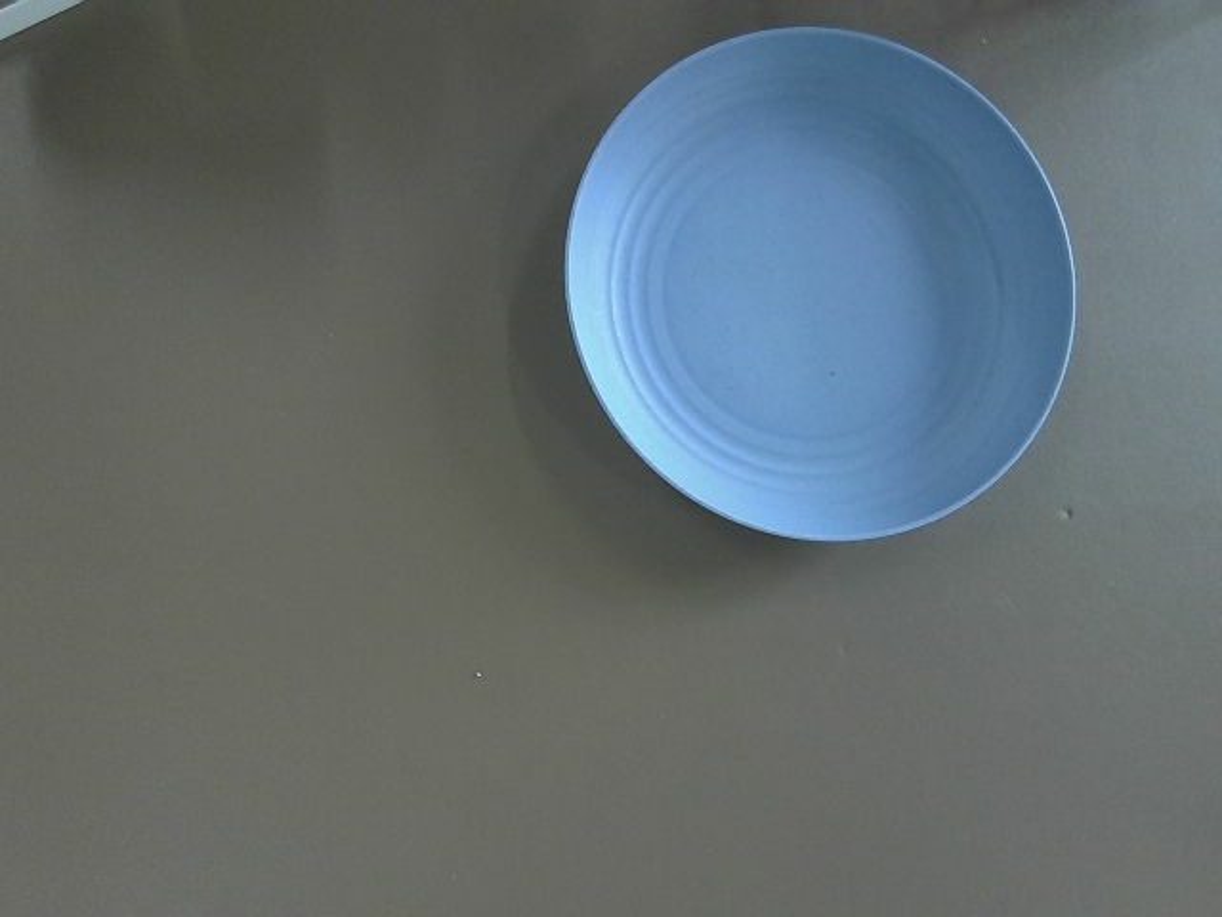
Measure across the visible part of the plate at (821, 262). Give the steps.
Physical span ~ 22.6 cm
Edges: (568, 284), (1074, 284)
Span in pixels = 1074 - 568 = 506 px
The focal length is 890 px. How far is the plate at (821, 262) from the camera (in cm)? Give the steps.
Depth = focal length * physical span / span in pixels = 890 * 22.6 / 506 = 39.8 cm
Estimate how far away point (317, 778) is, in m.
0.365
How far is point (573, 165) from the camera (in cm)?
40.1
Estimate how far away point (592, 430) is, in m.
0.391
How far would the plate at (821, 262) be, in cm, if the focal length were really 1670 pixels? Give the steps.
Depth = focal length * physical span / span in pixels = 1670 * 22.6 / 506 = 74.6 cm
